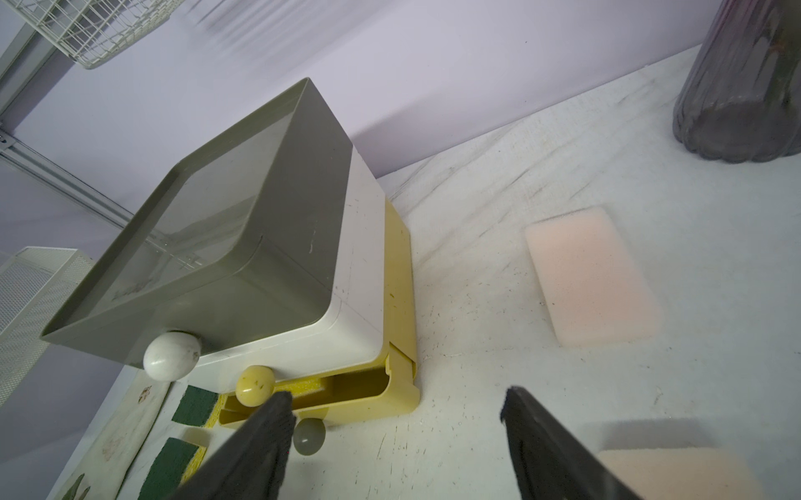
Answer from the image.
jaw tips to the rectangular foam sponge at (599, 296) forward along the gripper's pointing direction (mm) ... 124
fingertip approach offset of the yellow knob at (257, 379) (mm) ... 88
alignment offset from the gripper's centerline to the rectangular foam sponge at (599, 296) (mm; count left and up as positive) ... (-162, -48)
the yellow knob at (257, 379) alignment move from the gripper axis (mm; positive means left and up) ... (109, -97)
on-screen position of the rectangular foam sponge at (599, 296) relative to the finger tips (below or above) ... above
